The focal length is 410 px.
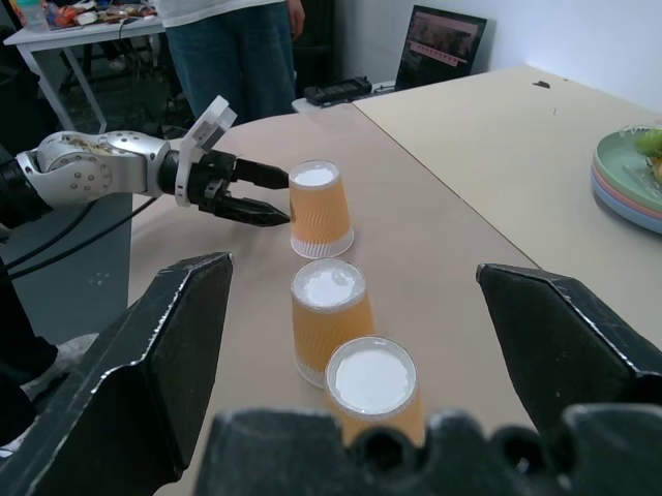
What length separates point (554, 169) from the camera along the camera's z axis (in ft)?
1.73

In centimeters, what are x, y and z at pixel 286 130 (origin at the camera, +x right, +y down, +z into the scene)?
(-6.7, -19.6, 69.1)

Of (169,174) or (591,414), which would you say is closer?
(591,414)

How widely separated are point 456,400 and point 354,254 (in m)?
0.18

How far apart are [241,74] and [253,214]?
77.2cm

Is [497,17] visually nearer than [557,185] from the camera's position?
No

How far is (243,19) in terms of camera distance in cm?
96.4

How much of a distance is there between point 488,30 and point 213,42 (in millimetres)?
631

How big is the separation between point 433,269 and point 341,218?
0.10 m

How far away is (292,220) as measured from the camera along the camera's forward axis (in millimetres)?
426

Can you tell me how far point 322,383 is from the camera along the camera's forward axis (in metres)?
0.31

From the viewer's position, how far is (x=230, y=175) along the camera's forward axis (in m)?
0.42

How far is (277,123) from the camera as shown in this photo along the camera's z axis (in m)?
0.72

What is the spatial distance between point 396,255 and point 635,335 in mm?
363

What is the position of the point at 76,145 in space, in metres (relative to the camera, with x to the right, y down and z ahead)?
(-0.233, -0.095, 0.380)

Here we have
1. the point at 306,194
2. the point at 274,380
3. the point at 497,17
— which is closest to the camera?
the point at 274,380

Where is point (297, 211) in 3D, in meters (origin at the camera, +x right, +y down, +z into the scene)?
(-0.028, -0.035, 0.408)

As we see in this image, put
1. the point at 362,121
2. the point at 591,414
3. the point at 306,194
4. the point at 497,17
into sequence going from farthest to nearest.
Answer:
1. the point at 497,17
2. the point at 362,121
3. the point at 306,194
4. the point at 591,414

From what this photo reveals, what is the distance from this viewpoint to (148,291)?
7.1 centimetres

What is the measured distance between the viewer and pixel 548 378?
0.07 m

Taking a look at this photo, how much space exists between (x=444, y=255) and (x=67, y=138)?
383mm

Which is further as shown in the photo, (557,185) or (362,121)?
(362,121)

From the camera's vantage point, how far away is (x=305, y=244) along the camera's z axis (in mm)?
423
